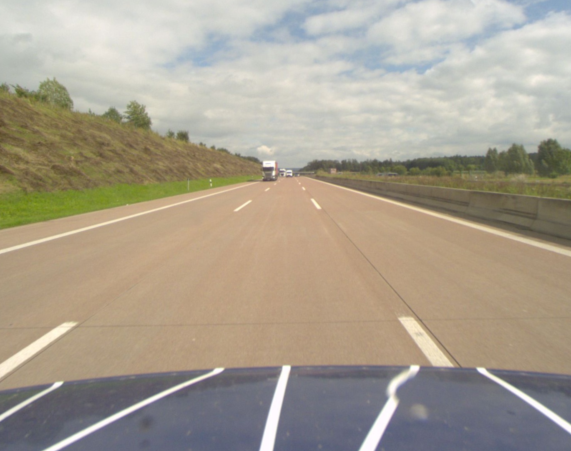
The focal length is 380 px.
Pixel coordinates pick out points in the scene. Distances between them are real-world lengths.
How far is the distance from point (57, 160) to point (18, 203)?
9816 millimetres

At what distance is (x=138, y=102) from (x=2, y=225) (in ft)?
229

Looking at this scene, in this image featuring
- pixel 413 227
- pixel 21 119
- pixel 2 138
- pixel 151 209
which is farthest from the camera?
pixel 21 119

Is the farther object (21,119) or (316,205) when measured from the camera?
(21,119)

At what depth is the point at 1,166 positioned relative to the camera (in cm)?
2065

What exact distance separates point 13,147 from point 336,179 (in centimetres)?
3680

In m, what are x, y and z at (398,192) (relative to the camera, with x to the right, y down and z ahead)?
(6.29, -1.89, 20.99)

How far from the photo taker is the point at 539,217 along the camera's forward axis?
29.8ft

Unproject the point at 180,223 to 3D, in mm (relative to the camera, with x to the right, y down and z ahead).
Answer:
(-3630, -127, 13305)

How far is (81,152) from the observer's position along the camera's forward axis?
3253 centimetres

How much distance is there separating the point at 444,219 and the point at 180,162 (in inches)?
2069

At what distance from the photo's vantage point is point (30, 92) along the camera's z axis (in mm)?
42471

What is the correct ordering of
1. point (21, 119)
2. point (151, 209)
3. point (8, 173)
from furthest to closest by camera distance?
point (21, 119)
point (8, 173)
point (151, 209)

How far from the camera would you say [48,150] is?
27616 millimetres

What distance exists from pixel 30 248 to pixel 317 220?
26.5 feet

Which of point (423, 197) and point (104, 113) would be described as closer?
point (423, 197)

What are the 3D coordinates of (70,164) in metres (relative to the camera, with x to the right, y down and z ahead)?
(-15.98, -4.63, 27.95)

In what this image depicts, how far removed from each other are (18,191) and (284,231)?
54.1 feet

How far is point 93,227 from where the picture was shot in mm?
12782

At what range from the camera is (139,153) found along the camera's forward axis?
47701 mm

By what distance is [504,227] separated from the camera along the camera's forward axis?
10391 millimetres

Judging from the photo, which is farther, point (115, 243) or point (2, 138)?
point (2, 138)

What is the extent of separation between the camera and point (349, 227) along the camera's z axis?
11.2 meters
